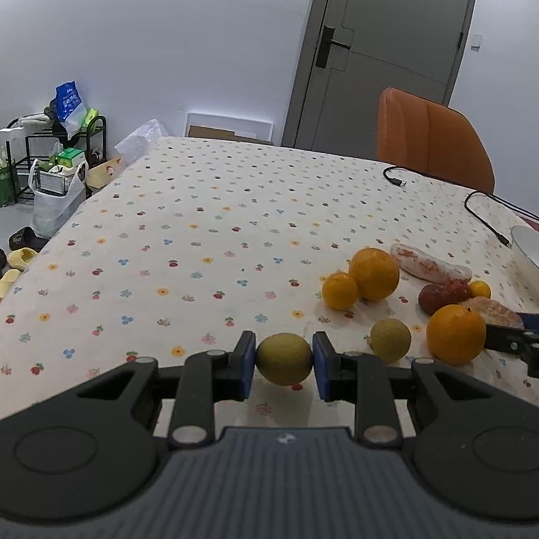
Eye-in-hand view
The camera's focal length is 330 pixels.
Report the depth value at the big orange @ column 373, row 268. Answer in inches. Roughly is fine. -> The big orange @ column 373, row 268 sits about 9in away.
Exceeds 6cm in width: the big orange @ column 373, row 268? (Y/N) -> N
